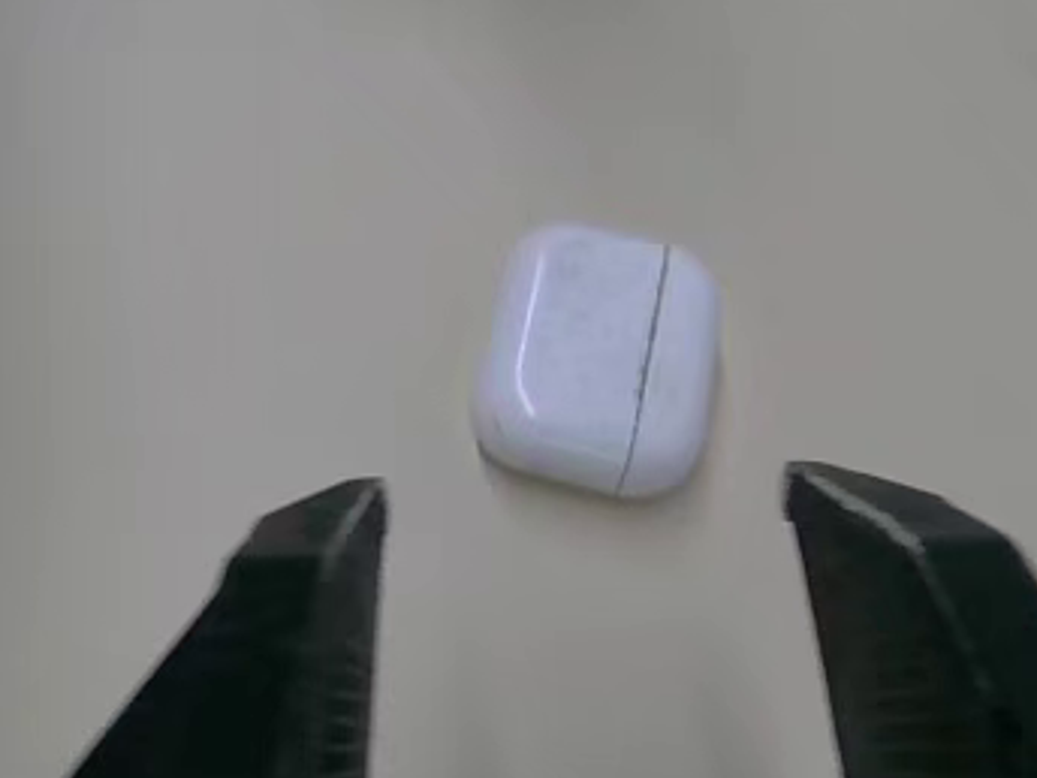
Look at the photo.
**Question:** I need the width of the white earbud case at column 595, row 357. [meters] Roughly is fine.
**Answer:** I'd put it at 0.04 m.

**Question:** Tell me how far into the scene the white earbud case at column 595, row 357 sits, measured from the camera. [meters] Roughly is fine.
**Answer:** The depth is 0.21 m.

